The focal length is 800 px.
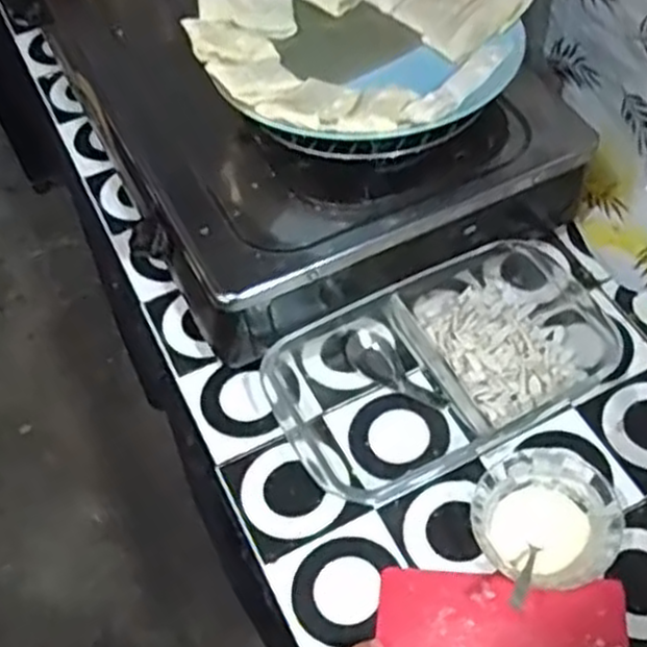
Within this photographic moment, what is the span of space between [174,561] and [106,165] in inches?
36.35

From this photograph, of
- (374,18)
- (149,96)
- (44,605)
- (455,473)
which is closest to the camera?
(455,473)

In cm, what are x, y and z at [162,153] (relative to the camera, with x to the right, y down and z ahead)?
(-21.4, -22.6, 110.5)

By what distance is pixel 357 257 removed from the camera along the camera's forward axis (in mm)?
671

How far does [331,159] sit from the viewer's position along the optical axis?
0.685 m

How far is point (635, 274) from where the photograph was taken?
0.771m

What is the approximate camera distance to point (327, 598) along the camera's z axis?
0.606m

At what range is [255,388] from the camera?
0.735m

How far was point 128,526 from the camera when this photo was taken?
5.199 ft

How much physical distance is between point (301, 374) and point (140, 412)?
3.461ft

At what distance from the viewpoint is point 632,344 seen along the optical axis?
28.05 inches

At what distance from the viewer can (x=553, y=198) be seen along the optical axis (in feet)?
2.544

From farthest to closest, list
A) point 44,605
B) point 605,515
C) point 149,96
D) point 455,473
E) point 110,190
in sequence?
point 44,605 → point 149,96 → point 110,190 → point 455,473 → point 605,515

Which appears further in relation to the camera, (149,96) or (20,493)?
(20,493)

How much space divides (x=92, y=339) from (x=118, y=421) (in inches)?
9.65

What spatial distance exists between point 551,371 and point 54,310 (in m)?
1.523

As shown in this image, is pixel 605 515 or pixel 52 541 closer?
pixel 605 515

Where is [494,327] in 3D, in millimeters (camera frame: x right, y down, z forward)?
(157, 4, 720)

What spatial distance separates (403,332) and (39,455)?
1.196 metres

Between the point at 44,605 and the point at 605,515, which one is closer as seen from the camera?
the point at 605,515

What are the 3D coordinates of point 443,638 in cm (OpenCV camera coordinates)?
(8.8, 23.3, 57.3)

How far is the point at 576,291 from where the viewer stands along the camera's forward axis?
757 millimetres

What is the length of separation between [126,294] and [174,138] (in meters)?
0.227
